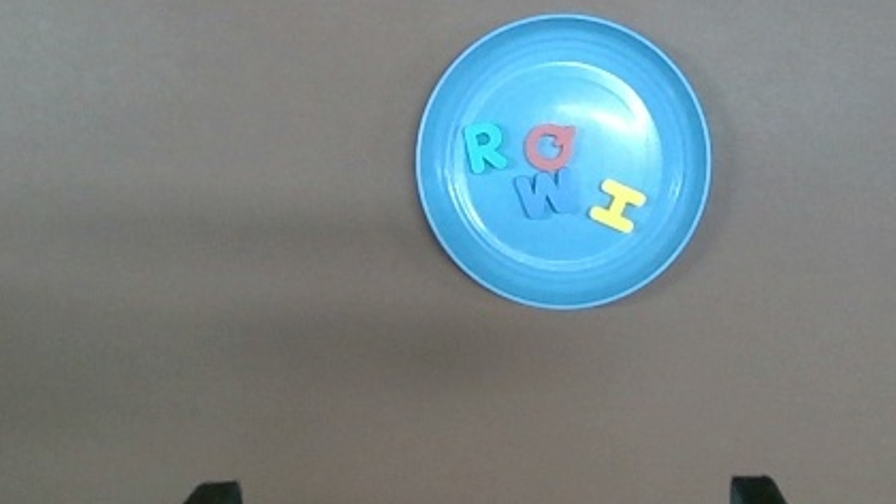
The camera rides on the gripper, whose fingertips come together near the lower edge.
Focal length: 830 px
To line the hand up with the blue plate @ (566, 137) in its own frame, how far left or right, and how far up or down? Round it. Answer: Right by 1 in, then up by 2 in.
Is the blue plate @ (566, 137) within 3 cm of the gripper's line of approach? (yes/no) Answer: No.
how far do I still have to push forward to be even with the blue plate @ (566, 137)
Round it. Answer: 16 in.
